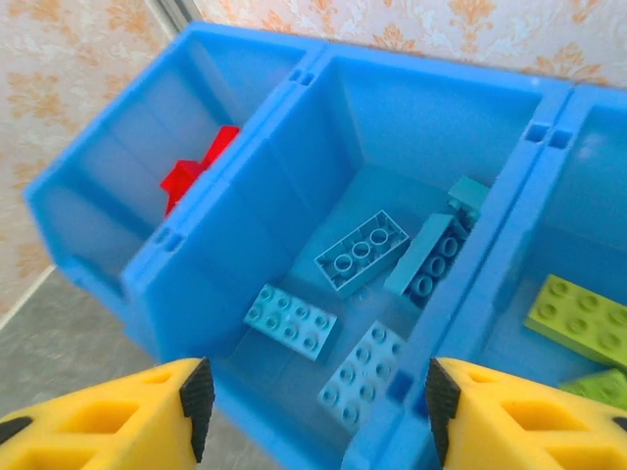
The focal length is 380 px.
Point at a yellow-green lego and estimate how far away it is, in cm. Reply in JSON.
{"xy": [586, 322], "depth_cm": 21.4}
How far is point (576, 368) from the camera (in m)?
0.223
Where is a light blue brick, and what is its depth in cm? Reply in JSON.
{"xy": [290, 320], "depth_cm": 26.9}
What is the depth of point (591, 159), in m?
0.203
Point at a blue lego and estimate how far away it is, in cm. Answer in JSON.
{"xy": [370, 249], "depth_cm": 27.8}
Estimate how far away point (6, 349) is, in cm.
36.3
